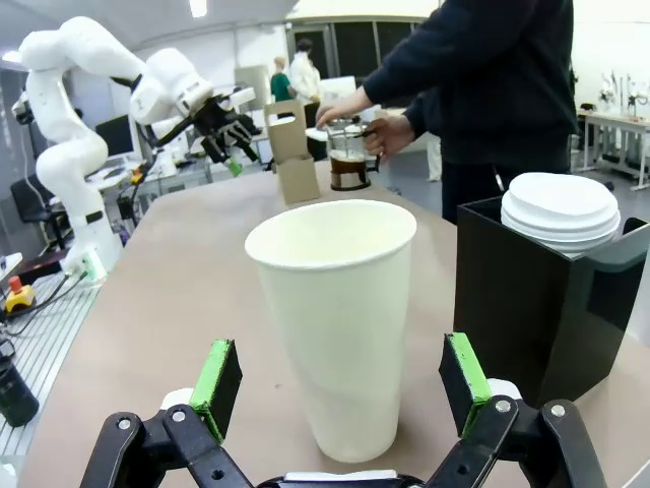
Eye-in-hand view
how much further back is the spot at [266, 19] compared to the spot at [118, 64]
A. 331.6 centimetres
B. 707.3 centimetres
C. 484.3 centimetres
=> C
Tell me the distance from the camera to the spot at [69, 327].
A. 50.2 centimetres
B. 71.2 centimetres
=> B
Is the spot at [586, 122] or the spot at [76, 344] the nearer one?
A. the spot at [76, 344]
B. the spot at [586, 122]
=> A
